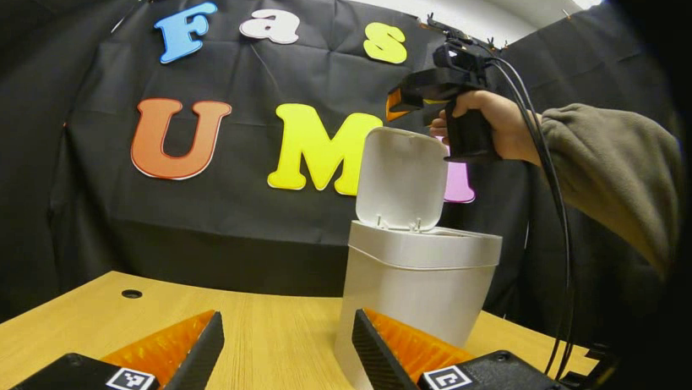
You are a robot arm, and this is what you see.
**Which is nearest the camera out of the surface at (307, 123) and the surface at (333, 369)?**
The surface at (333, 369).

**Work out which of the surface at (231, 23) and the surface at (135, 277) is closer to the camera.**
The surface at (135, 277).

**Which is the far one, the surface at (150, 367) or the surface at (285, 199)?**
The surface at (285, 199).

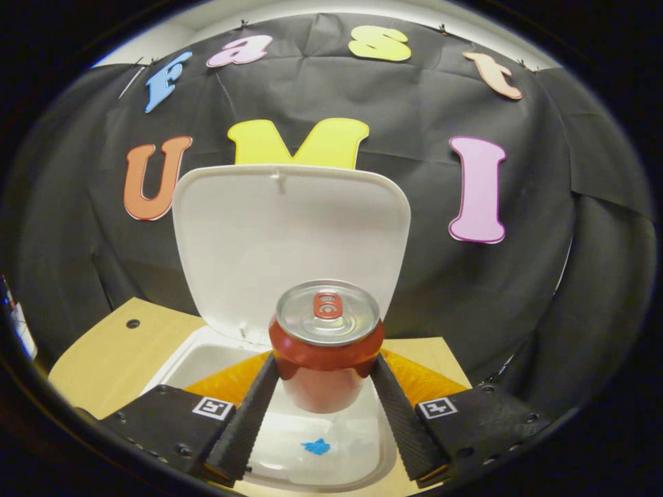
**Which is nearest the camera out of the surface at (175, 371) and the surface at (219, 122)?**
The surface at (175, 371).

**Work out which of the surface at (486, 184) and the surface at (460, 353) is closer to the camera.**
The surface at (486, 184).

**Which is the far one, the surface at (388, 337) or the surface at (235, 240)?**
The surface at (388, 337).

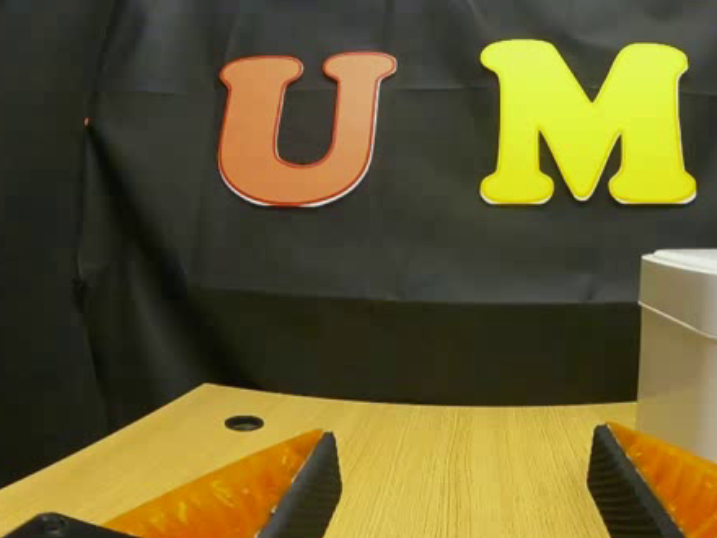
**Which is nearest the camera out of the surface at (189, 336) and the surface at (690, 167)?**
The surface at (690, 167).

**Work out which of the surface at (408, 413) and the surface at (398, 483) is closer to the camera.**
The surface at (398, 483).

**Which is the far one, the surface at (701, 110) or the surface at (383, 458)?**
The surface at (701, 110).

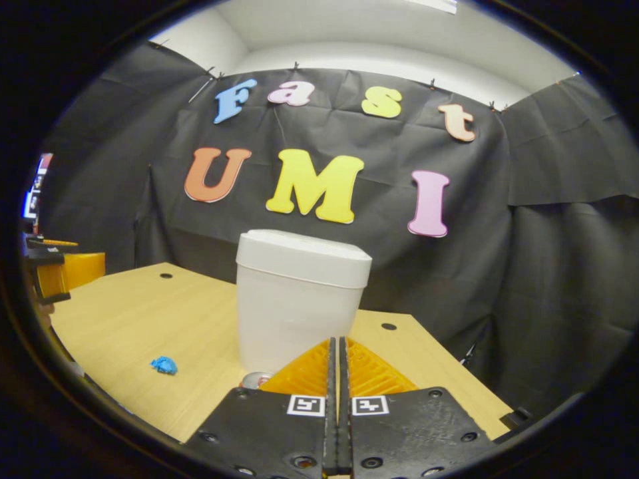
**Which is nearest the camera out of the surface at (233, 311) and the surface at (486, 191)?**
The surface at (233, 311).

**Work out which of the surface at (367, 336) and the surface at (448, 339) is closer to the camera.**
The surface at (367, 336).

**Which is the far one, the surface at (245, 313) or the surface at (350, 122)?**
The surface at (350, 122).

